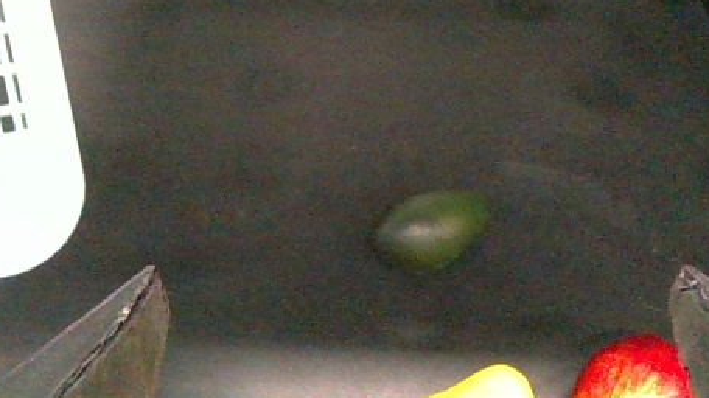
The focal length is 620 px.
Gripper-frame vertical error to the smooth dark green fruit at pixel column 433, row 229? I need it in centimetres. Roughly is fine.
21 centimetres down
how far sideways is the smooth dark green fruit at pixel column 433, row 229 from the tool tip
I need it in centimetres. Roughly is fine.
5 centimetres right
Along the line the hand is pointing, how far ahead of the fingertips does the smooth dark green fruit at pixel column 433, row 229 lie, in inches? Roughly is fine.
11 inches
